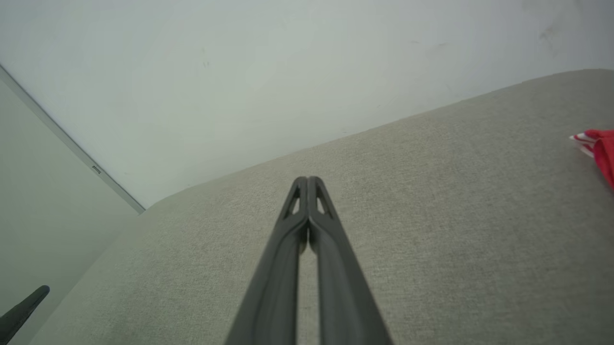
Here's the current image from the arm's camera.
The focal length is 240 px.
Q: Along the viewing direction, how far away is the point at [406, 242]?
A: 0.232 metres
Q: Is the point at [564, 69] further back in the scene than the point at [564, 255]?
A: yep
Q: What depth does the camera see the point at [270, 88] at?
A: 0.631 metres
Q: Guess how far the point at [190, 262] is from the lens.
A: 0.355 metres
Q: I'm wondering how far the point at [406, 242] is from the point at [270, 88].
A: 0.531 metres
